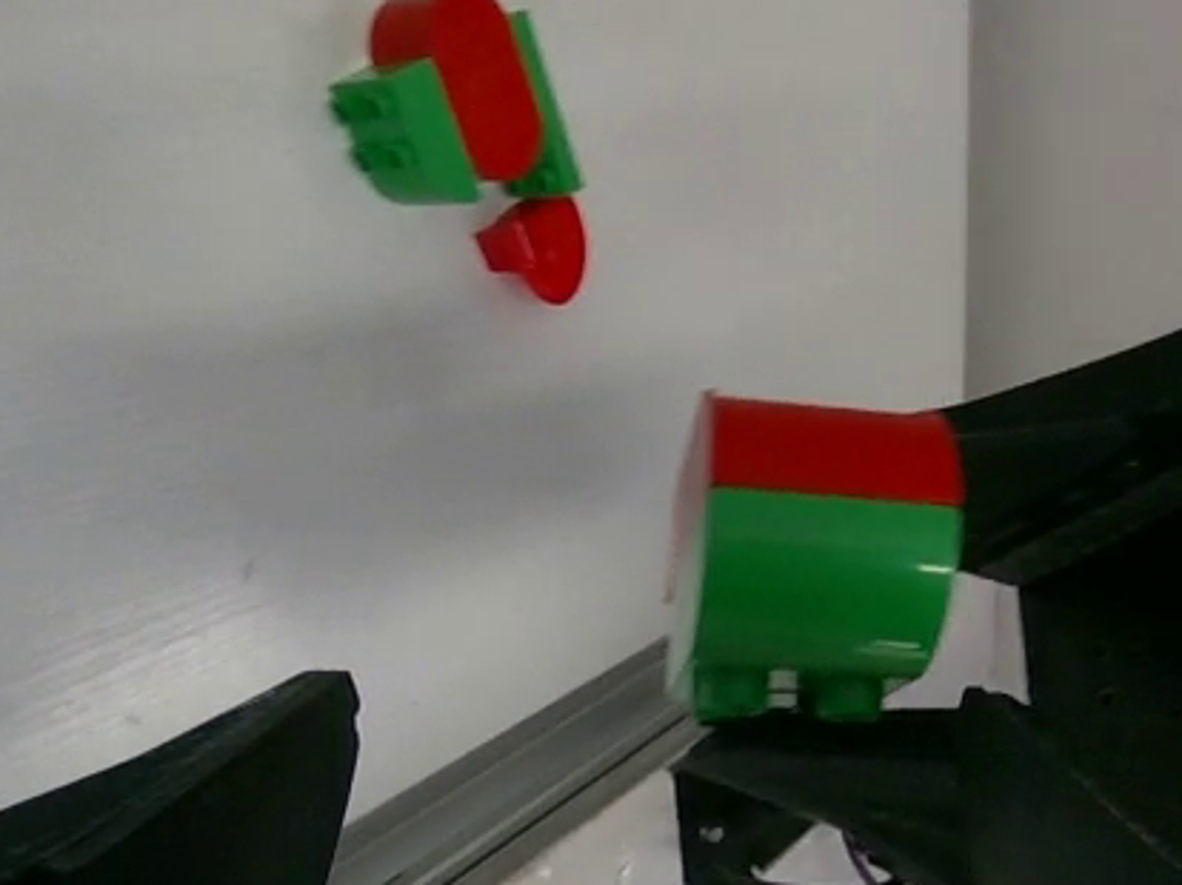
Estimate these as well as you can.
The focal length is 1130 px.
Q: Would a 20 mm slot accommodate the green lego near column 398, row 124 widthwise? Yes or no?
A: no
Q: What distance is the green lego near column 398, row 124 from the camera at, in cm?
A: 35.6 cm
